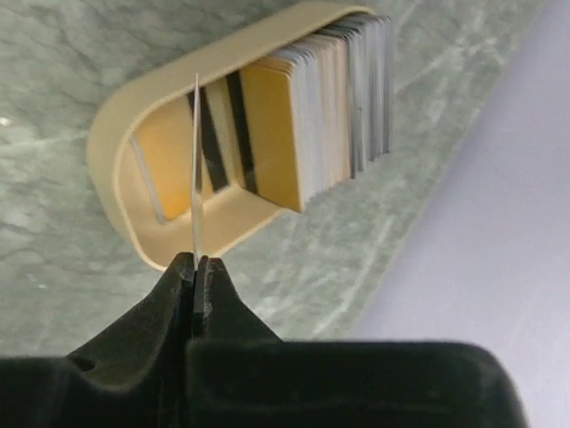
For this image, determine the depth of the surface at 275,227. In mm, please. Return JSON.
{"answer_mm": 389}
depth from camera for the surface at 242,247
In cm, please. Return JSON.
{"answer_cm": 37.4}
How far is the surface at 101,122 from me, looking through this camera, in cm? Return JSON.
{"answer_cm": 25.1}
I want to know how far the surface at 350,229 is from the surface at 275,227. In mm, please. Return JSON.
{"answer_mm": 92}
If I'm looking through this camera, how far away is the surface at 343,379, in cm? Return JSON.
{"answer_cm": 3.4}
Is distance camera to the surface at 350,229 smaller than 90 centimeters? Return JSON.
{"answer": true}
